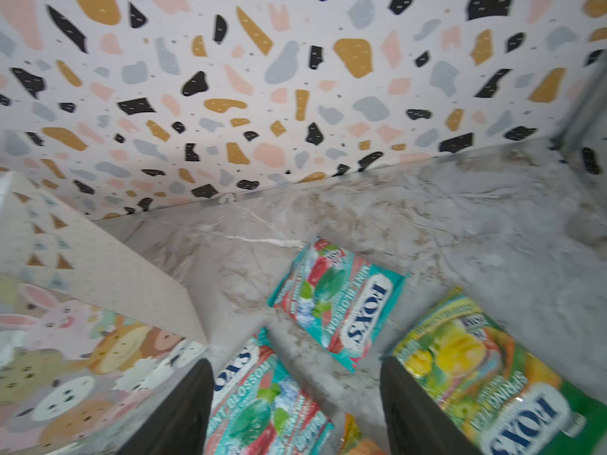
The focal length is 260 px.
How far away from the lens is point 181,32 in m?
0.319

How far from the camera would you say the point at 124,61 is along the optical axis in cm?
34.3

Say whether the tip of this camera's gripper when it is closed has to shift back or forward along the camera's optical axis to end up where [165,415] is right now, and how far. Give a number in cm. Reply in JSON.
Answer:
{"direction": "back", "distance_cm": 2.8}

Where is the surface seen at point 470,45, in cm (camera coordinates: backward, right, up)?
(-33.6, 21.7, 22.2)

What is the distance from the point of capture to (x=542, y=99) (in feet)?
1.296

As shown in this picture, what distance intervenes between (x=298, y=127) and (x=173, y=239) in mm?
314

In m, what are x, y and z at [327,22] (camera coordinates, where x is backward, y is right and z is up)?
(-0.314, 0.029, 0.237)

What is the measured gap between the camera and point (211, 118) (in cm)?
41.6

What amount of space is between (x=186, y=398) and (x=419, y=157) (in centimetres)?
50.7

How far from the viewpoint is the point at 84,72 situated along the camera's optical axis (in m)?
0.352

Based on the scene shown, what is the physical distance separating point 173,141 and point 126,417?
0.403 meters

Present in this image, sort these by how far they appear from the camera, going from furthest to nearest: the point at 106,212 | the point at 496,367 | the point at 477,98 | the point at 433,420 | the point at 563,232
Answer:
the point at 106,212 > the point at 477,98 > the point at 563,232 > the point at 496,367 > the point at 433,420

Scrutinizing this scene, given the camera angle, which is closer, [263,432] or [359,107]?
[263,432]

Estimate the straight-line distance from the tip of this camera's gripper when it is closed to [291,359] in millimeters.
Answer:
269

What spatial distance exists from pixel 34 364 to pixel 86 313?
0.047 m

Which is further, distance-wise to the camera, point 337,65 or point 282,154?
point 282,154

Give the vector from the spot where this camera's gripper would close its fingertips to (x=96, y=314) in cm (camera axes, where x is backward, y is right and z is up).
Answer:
(-13.0, -18.3, -2.4)

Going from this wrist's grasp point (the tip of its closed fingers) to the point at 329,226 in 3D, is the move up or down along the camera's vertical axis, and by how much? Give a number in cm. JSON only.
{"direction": "up", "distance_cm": 5.1}

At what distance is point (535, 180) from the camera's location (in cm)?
39.1

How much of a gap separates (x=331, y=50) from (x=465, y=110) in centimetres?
23.4

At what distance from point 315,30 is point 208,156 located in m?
0.271

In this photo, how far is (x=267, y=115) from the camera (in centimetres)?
41.3

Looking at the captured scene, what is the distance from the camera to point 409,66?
0.356 metres

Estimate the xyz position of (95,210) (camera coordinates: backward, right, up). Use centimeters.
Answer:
(-58.8, -49.3, 3.8)

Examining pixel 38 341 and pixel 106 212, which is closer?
pixel 38 341

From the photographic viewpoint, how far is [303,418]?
0.287 metres

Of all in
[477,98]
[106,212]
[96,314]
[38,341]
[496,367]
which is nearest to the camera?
[38,341]
